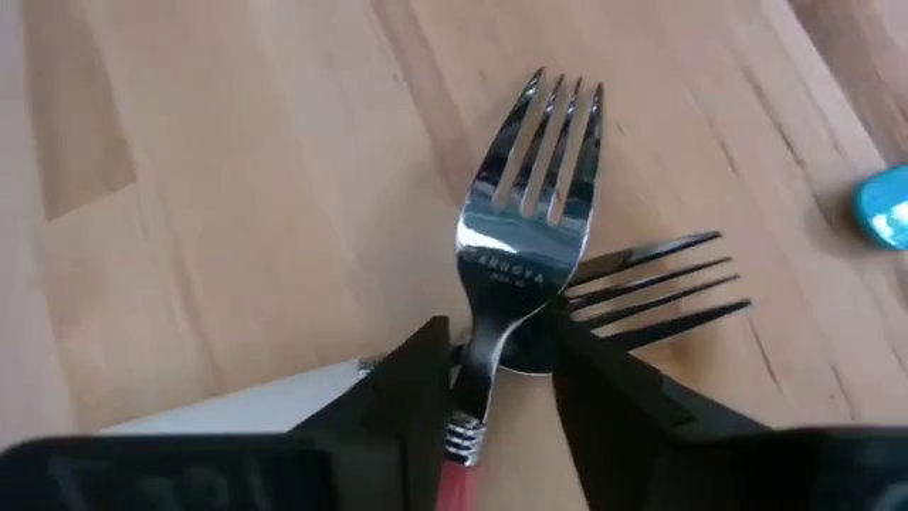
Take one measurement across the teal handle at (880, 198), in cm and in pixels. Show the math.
Physical span ≈ 1.6 cm
Edges: (880, 173), (880, 244)
Apparent span = 244 − 173 = 71 px
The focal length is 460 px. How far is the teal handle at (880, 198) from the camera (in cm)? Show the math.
Depth = focal length × physical span ÷ apparent span = 460 × 1.6 ÷ 71 = 10.4 cm
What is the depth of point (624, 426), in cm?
6.8
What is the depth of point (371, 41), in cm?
13.0
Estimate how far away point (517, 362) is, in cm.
10.4
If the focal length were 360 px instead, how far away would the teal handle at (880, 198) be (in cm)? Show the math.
Depth = focal length × physical span ÷ apparent span = 360 × 1.6 ÷ 71 = 8.1 cm
